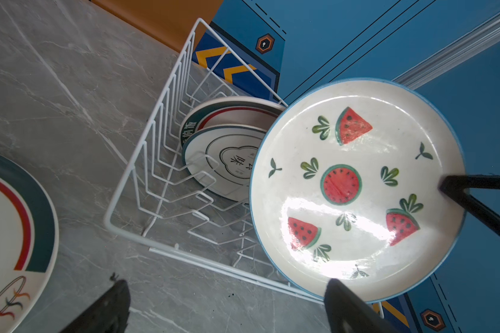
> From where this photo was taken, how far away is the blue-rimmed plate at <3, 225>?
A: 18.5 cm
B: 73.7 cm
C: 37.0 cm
A
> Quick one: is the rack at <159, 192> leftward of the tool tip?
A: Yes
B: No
A
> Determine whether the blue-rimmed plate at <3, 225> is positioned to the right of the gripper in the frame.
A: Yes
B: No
B
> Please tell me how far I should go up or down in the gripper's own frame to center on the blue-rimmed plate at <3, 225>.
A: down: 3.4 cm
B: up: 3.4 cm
A
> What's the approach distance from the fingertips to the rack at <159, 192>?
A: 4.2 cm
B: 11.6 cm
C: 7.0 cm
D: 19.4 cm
D
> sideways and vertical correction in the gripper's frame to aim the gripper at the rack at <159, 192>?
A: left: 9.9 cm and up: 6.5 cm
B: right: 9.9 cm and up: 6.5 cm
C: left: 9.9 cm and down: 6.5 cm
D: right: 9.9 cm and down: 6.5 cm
C
